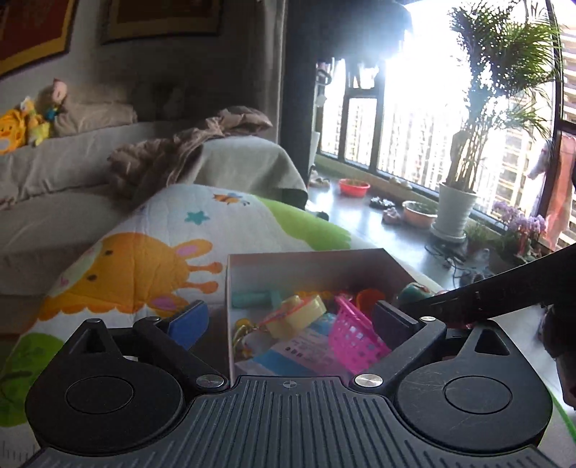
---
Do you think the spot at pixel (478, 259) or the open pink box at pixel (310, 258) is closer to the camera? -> the open pink box at pixel (310, 258)
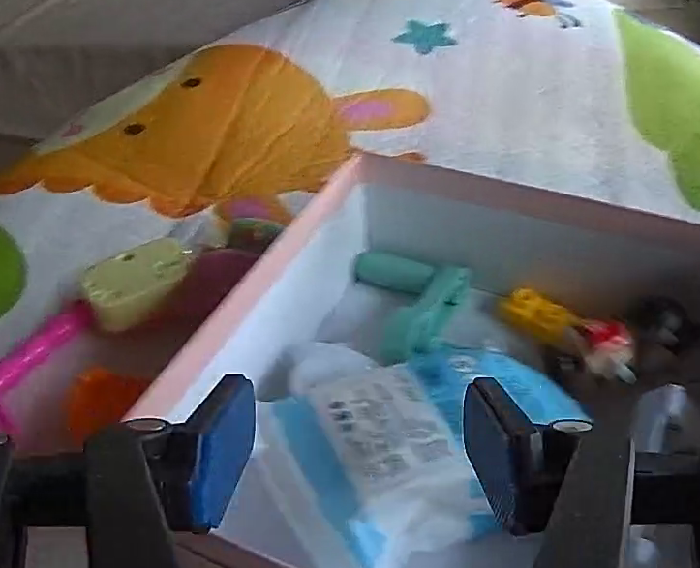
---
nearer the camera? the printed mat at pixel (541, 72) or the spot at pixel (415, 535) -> the spot at pixel (415, 535)
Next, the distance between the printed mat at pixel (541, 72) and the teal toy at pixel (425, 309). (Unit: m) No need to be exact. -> 0.3 metres
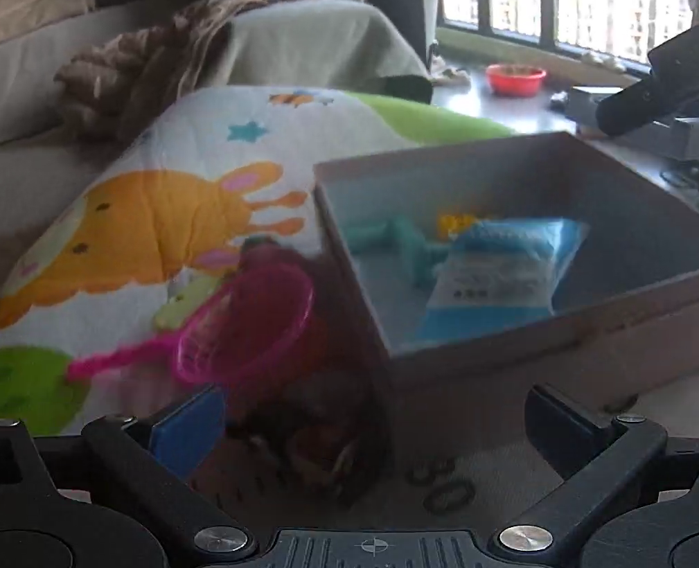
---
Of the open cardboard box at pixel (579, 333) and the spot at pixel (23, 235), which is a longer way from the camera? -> the spot at pixel (23, 235)
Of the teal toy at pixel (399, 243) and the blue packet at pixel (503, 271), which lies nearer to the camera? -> the blue packet
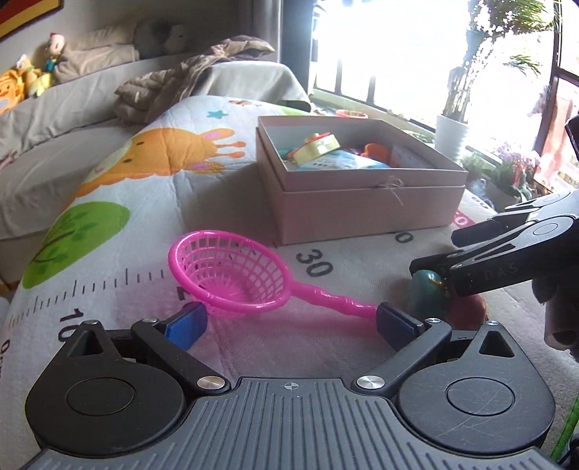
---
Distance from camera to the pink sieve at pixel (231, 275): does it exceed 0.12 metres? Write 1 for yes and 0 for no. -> 1
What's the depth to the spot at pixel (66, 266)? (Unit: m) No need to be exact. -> 0.2 metres
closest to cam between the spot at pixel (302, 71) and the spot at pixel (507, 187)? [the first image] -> the spot at pixel (302, 71)
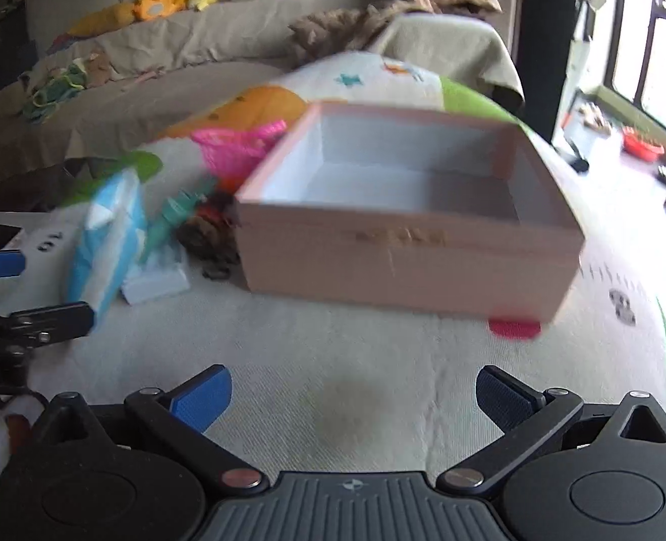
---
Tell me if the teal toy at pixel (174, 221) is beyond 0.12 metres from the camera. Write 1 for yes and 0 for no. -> 1
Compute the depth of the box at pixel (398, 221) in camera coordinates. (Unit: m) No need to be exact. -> 0.2 metres
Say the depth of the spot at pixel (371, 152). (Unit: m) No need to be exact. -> 0.4 metres
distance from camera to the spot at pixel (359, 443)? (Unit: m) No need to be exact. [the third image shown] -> 0.2 metres
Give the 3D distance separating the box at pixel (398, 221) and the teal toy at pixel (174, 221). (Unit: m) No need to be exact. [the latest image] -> 0.2 metres
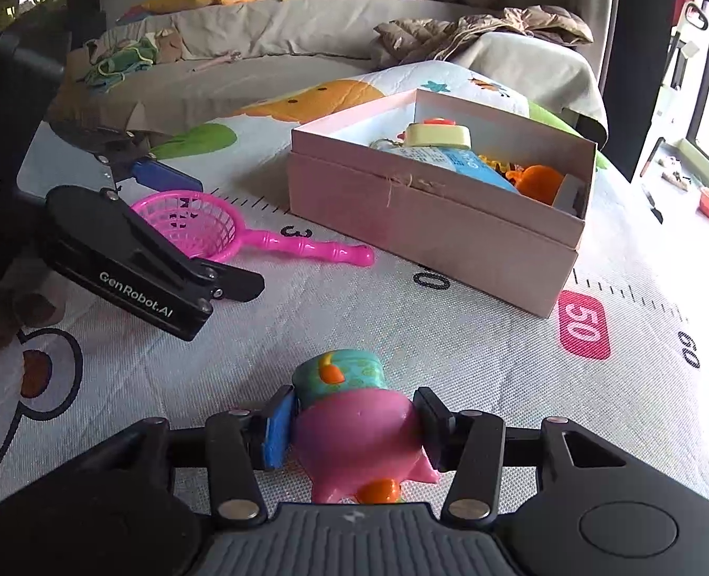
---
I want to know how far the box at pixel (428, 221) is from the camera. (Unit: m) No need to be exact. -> 0.2 metres
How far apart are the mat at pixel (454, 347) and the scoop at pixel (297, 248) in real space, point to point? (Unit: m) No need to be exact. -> 0.1 metres
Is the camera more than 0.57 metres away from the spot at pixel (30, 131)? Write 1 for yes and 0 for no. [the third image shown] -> 1
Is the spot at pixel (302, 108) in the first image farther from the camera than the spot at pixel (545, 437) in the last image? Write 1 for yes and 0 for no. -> 1
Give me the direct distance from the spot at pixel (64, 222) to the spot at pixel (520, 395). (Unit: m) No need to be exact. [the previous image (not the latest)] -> 0.4 metres
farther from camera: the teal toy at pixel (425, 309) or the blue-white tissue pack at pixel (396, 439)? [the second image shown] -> the teal toy
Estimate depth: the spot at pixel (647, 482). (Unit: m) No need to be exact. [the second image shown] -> 0.1 metres
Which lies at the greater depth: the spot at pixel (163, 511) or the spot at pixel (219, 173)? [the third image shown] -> the spot at pixel (219, 173)
